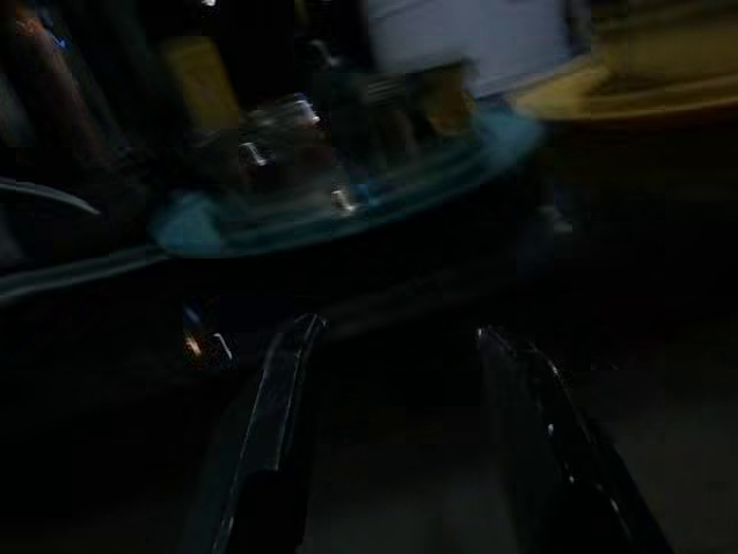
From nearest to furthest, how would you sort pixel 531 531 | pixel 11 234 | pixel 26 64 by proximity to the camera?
pixel 531 531 < pixel 11 234 < pixel 26 64

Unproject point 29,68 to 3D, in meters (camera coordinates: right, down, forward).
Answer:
(-0.289, -0.177, 0.399)

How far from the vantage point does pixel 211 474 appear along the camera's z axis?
0.067 m

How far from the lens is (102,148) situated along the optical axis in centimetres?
43.3

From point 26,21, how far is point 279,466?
0.483 m

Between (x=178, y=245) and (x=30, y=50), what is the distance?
1.029ft

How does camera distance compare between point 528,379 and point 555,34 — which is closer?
point 528,379

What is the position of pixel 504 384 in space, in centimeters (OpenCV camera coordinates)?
(2.6, 2.1, 9.1)

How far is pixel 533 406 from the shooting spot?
0.077m

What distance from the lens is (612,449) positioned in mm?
71

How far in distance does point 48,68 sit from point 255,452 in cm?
47.2

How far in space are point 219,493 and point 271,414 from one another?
0.043ft

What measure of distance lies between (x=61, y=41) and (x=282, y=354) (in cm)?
46.2

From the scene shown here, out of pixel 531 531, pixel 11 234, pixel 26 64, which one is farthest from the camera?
pixel 26 64

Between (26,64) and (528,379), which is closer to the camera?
(528,379)

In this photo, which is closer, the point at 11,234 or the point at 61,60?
the point at 11,234

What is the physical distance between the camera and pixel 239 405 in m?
0.075

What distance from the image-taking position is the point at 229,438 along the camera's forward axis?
2.75 inches

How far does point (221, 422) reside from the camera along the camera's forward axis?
0.243ft

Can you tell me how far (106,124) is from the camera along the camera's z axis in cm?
43.4

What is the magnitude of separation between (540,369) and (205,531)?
2.34 inches

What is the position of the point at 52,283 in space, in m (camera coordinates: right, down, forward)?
(-0.155, 0.003, 0.231)

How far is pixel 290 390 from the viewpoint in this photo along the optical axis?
3.02 inches
